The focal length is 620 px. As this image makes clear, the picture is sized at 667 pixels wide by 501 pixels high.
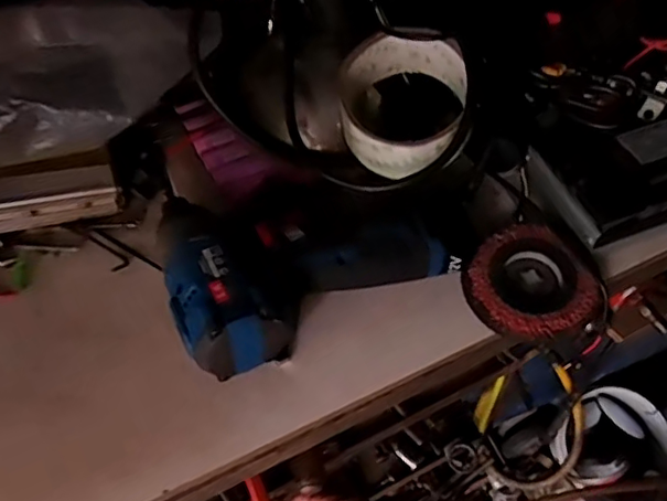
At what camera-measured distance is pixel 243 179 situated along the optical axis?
0.431m

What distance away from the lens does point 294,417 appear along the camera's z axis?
370mm

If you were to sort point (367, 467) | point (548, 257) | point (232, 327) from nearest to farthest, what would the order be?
point (232, 327), point (548, 257), point (367, 467)

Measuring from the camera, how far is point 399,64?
0.405 meters

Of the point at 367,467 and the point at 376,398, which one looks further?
the point at 367,467

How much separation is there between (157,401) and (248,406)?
0.054 m

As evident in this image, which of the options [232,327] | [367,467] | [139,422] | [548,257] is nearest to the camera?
[232,327]

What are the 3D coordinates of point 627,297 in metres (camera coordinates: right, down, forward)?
(0.265, 0.042, 0.549)

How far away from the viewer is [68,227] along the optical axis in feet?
1.454

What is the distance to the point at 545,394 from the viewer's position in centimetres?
102.7

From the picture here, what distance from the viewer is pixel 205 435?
0.357m

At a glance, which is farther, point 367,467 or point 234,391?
point 367,467

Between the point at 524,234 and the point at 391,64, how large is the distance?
14.5 centimetres

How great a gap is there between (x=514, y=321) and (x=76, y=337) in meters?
0.273

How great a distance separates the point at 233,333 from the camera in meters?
0.334

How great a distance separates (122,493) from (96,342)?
9.5 cm

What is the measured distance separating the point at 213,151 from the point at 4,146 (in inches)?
5.19

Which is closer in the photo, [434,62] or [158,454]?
[158,454]

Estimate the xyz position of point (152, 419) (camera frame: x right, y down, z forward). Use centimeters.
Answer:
(-10.4, 9.8, 36.6)

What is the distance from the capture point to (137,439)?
35.9 cm

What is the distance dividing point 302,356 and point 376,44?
0.199 meters

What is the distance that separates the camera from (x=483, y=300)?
1.306 feet

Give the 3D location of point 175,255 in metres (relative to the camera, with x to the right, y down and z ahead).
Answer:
(-0.092, 0.003, 0.368)
